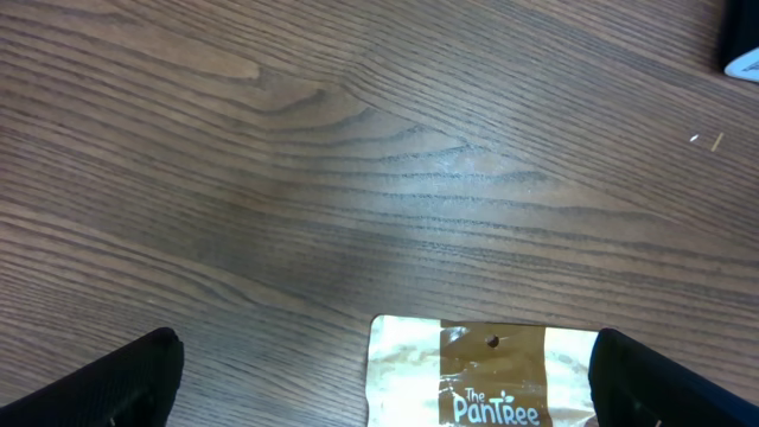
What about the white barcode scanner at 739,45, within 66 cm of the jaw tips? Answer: yes
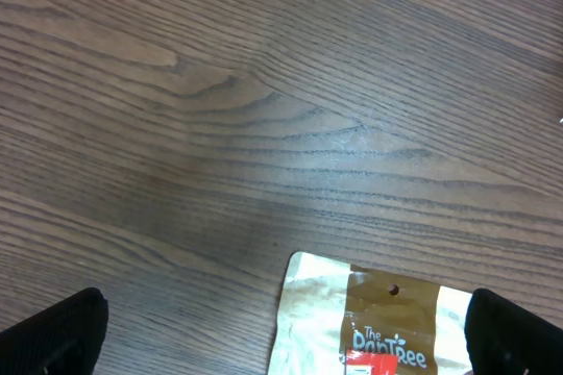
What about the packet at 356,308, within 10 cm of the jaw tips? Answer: no
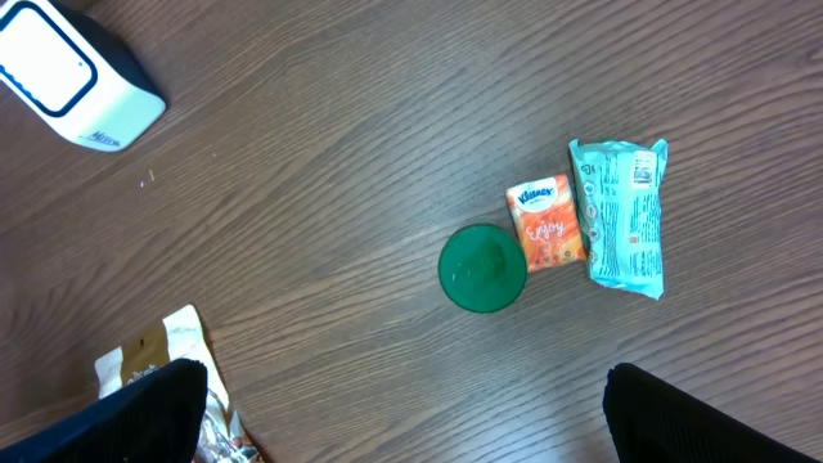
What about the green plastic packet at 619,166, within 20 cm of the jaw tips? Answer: no
